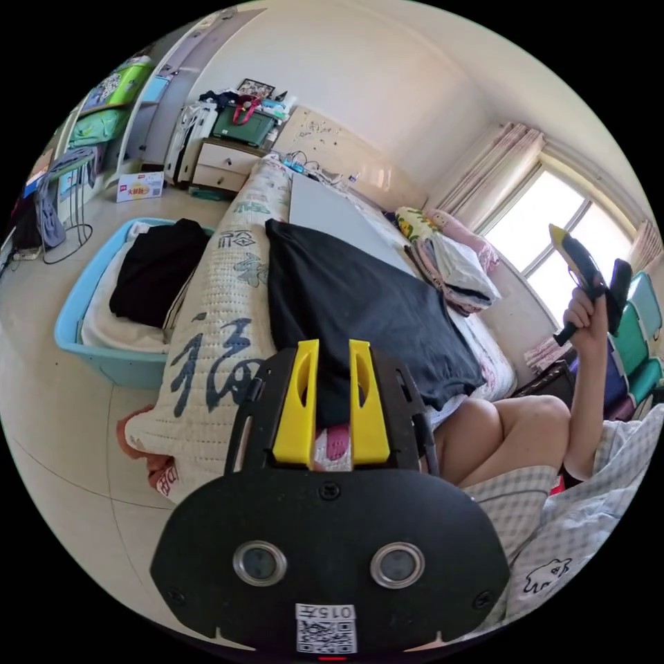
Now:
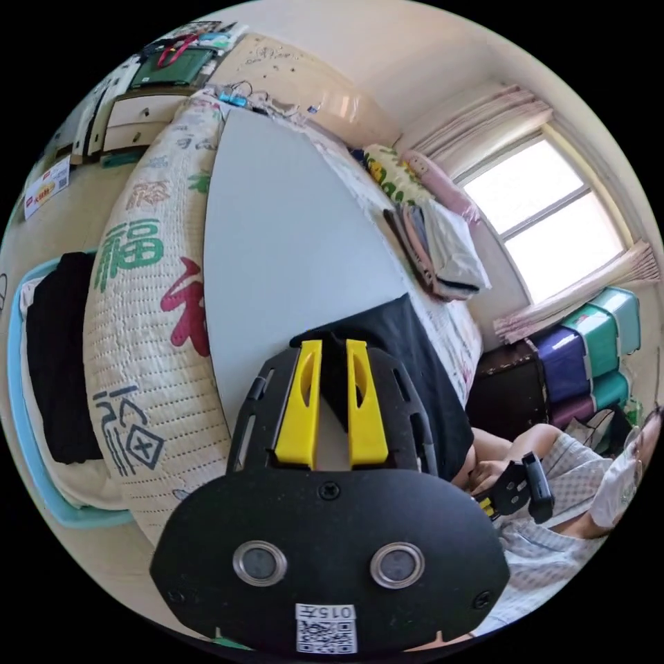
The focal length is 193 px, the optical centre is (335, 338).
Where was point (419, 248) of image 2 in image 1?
[430, 266]
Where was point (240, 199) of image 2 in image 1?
[306, 210]
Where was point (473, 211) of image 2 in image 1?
[490, 251]
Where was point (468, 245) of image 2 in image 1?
[472, 261]
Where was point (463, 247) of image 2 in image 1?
[466, 261]
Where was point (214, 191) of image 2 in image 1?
[293, 204]
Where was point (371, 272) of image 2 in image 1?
[381, 257]
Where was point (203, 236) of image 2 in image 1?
[288, 215]
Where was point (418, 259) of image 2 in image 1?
[428, 272]
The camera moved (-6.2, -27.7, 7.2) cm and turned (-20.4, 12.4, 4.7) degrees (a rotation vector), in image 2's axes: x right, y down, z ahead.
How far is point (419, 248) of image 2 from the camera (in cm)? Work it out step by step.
In image 1: (430, 266)
Lens distortion: too large to triangulate
Depth by eye ≈ 56.0 cm
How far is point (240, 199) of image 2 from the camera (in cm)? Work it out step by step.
In image 1: (306, 210)
Lens distortion: too large to triangulate
Depth by eye ≈ 20.7 cm
